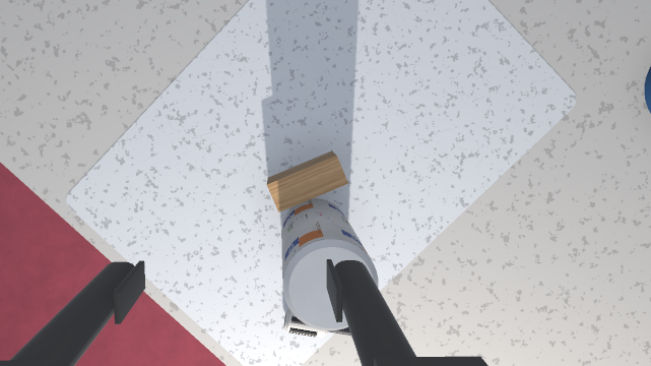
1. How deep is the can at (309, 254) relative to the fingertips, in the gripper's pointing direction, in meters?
0.123m or so.
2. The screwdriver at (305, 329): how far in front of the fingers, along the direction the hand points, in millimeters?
224mm more.
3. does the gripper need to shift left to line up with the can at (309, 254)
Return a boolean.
False
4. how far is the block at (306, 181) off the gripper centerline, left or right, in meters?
About 0.042m right.
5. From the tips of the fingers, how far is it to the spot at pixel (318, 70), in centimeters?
The gap is 26.7cm.
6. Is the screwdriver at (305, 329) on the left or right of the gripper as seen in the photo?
I'd say right.
